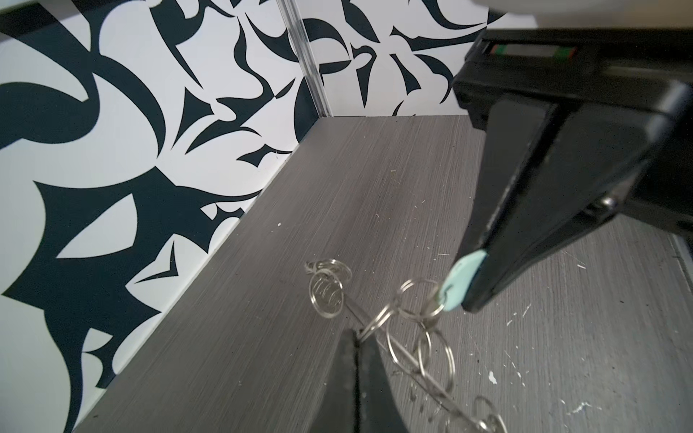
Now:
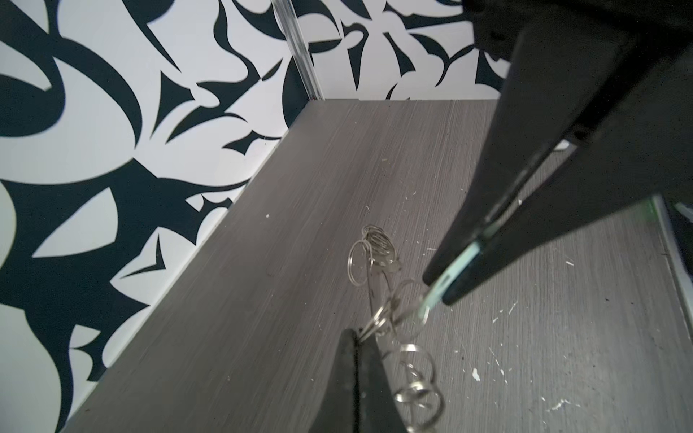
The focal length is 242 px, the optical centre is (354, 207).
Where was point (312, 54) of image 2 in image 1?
[322, 75]
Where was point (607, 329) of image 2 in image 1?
[624, 330]
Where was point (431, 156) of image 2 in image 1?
[438, 167]
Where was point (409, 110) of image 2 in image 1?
[415, 124]
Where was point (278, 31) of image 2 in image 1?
[292, 53]
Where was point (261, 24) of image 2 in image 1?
[276, 47]
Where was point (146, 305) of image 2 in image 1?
[158, 312]
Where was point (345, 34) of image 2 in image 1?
[355, 55]
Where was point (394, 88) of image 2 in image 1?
[400, 105]
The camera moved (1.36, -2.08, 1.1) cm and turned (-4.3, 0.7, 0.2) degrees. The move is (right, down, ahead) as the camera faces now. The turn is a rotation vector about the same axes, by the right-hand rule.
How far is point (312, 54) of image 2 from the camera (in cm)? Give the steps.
In image 1: (322, 75)
Lens distortion: small, but non-square pixels can throw off triangulation
Depth ≈ 70.0 cm
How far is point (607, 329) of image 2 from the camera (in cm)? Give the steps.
In image 1: (624, 330)
Lens distortion: small
Corrected for the turn = (624, 330) rotated by (4.3, -0.7, -0.2) degrees = (609, 306)
Parallax in y = 306 − 329 = -23 px
Pixels from centre = 306 − 207 = 99 px
Depth = (focal length × move down − pixels from centre × move ahead) / parallax = (242 × (-2.08) − 99 × 1.1) / (-23) = (-503.36 − 108.9) / (-23) = -612.26 / (-23) = 26.6 cm
